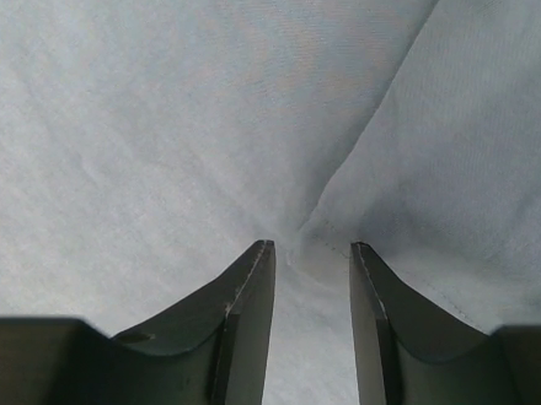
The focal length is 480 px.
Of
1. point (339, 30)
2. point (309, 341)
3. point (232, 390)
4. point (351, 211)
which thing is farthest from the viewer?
point (309, 341)

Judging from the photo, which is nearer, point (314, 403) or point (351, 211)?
point (351, 211)

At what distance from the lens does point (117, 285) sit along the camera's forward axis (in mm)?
187

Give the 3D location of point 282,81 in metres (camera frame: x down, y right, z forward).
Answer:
(-0.037, 0.004, 0.147)

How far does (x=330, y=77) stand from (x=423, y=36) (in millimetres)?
30

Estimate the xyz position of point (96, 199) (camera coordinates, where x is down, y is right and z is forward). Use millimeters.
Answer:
(-1, -60, 175)

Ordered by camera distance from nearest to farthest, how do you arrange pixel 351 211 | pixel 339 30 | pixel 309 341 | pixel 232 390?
1. pixel 232 390
2. pixel 339 30
3. pixel 351 211
4. pixel 309 341

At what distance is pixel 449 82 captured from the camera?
13.8 centimetres

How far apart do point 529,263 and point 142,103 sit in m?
0.14

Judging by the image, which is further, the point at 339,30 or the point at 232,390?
the point at 339,30

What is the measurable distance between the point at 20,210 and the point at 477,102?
0.16m

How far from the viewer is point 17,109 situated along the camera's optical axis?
0.549 ft

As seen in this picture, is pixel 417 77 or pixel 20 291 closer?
pixel 417 77

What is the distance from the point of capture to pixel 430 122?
0.14 m

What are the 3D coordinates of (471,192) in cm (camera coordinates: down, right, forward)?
(-0.3, 6.5, 14.9)

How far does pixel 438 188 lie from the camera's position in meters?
0.15

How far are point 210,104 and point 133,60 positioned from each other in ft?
0.09

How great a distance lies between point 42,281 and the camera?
0.19 m

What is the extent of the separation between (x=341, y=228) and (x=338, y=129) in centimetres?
3.4

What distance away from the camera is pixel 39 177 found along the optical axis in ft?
0.58

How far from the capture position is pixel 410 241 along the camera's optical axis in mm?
158

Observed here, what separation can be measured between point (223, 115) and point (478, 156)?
0.267ft

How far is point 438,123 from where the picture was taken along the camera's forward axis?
0.14 m
